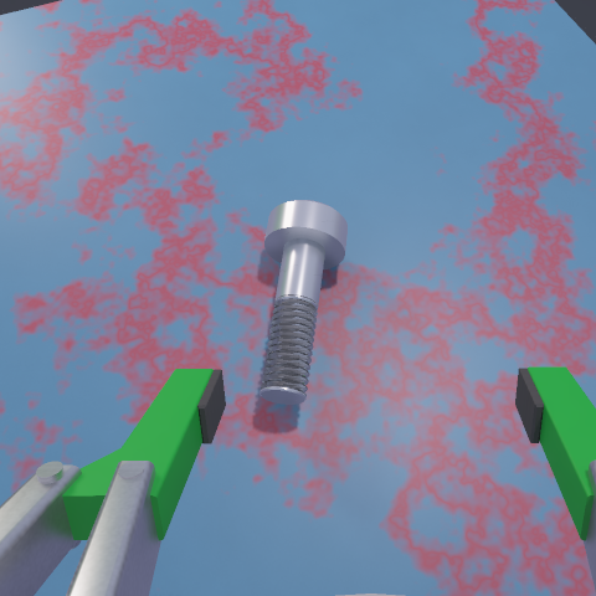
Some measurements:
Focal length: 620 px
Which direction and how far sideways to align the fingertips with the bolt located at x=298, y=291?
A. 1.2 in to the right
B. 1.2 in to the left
B. 1.2 in to the left
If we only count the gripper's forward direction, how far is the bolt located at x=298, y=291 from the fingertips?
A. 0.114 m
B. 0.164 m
A. 0.114 m
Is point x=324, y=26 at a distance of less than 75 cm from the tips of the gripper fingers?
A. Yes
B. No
A. Yes
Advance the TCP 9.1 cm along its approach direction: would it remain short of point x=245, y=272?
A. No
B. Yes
B. Yes
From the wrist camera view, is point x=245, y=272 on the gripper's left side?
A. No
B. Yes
B. Yes
